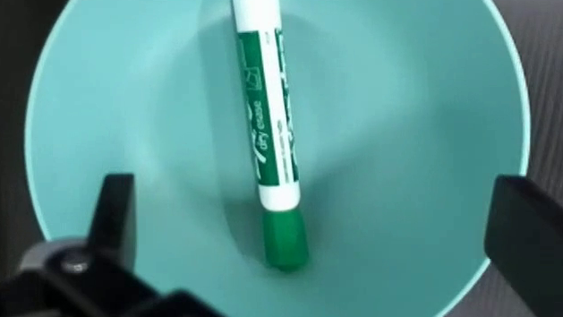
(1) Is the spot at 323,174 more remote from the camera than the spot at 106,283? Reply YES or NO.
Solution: YES.
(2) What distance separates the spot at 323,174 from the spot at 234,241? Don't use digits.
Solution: Five centimetres.
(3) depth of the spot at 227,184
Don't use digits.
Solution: Twenty-nine centimetres.
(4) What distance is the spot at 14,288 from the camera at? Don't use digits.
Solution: Eleven centimetres.
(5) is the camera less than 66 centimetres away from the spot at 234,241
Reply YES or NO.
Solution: YES.
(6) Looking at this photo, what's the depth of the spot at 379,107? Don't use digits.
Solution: Twenty-nine centimetres.
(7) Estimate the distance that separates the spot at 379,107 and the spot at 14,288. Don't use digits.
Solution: Twenty centimetres.
